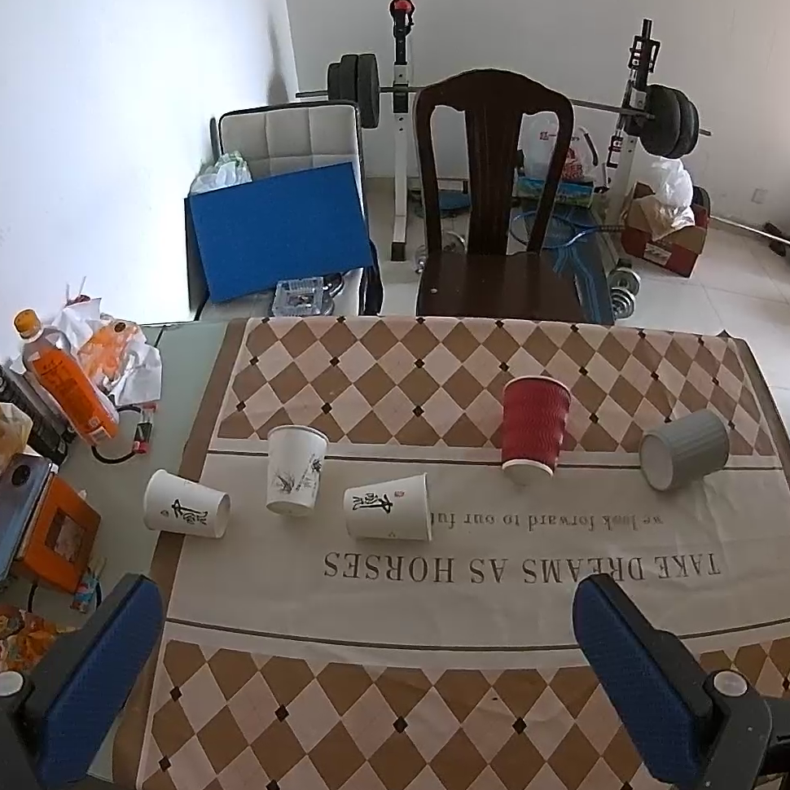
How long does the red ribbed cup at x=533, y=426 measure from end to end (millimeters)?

Approx. 126 millimeters

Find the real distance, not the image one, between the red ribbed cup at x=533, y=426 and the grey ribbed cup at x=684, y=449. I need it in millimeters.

Approx. 192 millimeters

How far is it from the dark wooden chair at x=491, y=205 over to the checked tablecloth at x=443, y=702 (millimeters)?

Approx. 1217 millimeters

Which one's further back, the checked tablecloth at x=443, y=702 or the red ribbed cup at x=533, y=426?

The red ribbed cup

